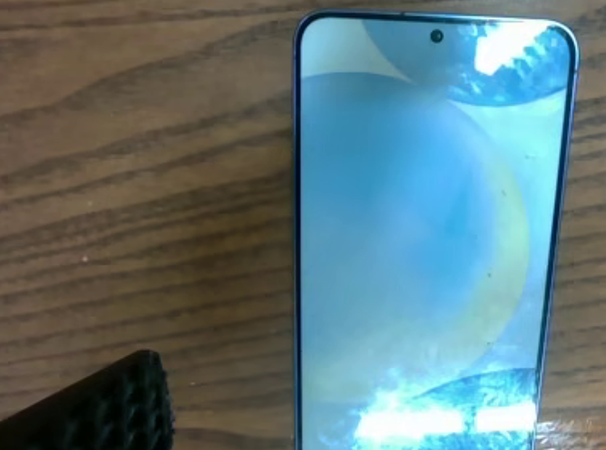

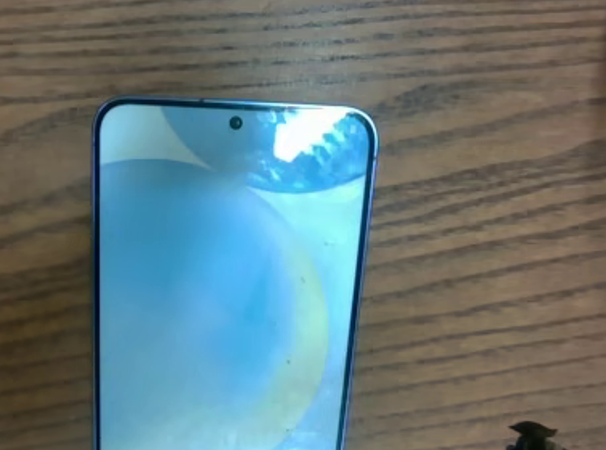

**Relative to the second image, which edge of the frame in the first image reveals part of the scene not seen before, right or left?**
left

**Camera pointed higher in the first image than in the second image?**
no

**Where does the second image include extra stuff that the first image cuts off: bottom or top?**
top

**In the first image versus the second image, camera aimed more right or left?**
left

